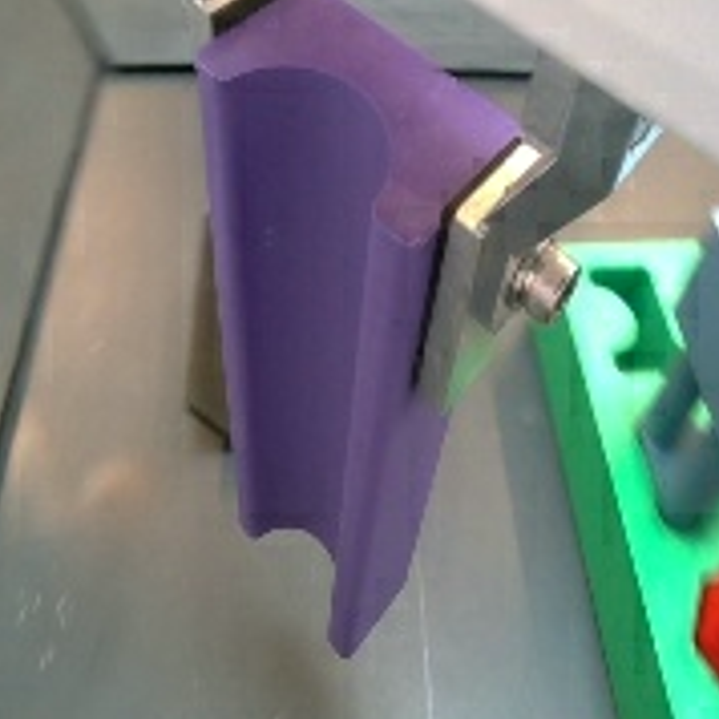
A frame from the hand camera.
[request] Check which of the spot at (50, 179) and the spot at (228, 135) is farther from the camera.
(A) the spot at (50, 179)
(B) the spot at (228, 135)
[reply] A
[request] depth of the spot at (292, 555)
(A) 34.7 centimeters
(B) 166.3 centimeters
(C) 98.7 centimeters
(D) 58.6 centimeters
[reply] A
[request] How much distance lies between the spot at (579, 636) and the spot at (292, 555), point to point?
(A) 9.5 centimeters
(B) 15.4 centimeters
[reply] B
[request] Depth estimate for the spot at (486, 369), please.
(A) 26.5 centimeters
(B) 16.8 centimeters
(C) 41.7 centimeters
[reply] C
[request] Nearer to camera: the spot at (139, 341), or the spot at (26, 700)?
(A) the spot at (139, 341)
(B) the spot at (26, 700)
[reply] B
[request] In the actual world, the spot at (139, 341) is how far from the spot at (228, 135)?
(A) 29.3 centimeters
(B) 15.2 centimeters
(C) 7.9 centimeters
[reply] A
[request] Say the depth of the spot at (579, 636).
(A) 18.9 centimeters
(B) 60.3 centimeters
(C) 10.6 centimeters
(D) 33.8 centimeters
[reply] D
